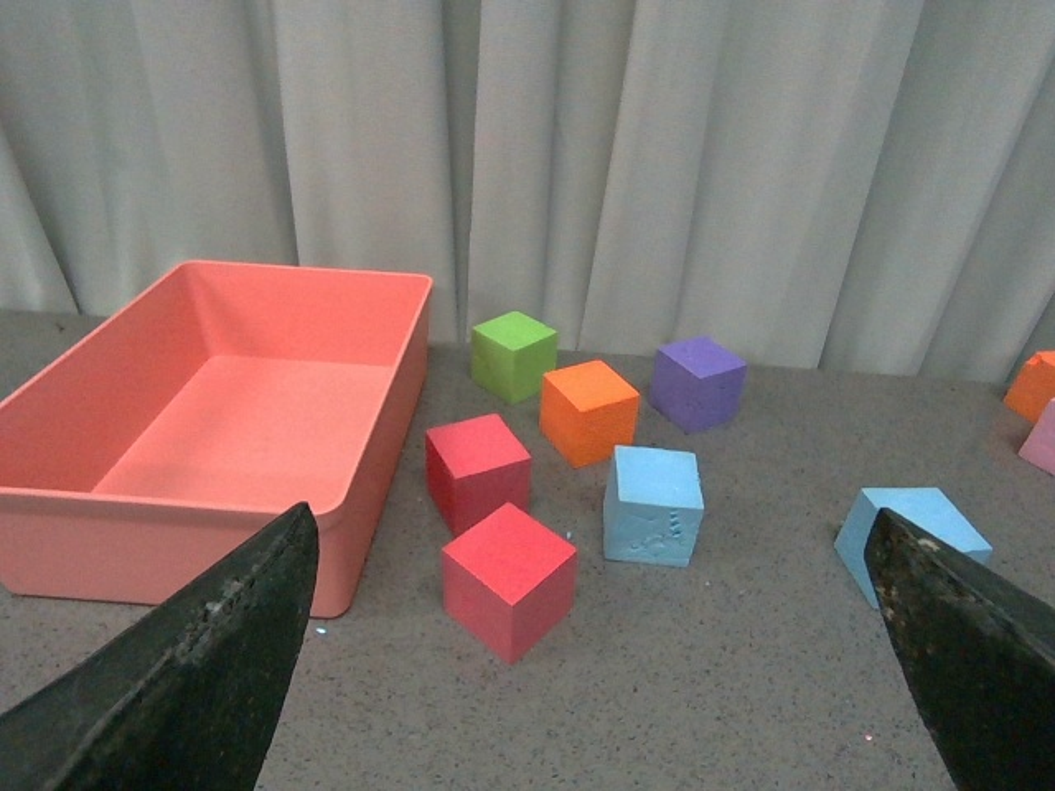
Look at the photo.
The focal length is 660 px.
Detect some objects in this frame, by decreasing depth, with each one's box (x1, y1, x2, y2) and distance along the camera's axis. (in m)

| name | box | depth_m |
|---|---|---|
| orange cube | [1004, 351, 1055, 424] | 0.655 |
| salmon pink bin | [0, 260, 432, 618] | 0.615 |
| gray curtain | [0, 0, 1055, 381] | 0.612 |
| green cube | [471, 311, 557, 404] | 0.609 |
| pink cube | [1019, 399, 1055, 475] | 0.594 |
| purple cube | [648, 336, 747, 433] | 0.580 |
| orange cube | [541, 361, 640, 468] | 0.524 |
| red cube | [425, 414, 531, 536] | 0.460 |
| light blue cube | [603, 445, 704, 567] | 0.441 |
| pink cube | [442, 504, 577, 664] | 0.377 |

